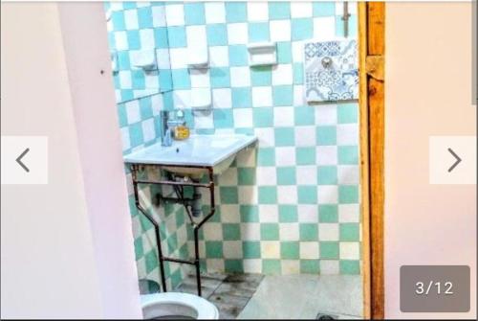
Prompt: length the metal sink stand please
(in metres)
Response: approx. 0.69m

Prompt: Not the length, the width: how wide is the chrome faucet? (in metres)
Response: approx. 0.05m

Prompt: How far back from the lens is the chrome faucet? (in metres)
Response: approx. 3.93m

